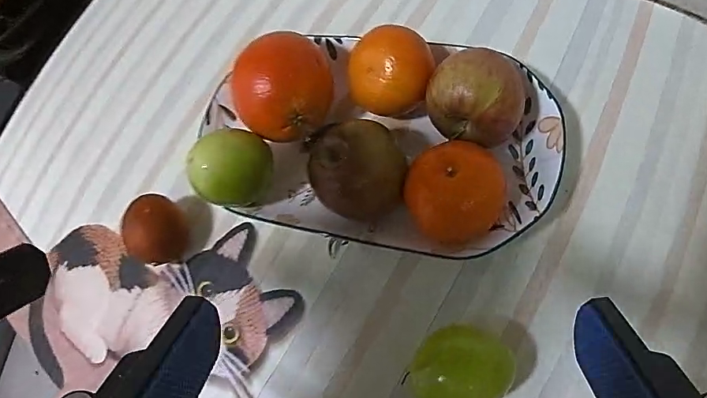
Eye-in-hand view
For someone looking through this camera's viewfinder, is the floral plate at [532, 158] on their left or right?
Right

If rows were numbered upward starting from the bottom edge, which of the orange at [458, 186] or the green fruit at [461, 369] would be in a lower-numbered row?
The green fruit

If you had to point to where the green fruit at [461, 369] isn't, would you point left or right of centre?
Left

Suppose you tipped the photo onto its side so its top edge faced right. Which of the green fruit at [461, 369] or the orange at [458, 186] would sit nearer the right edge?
The orange

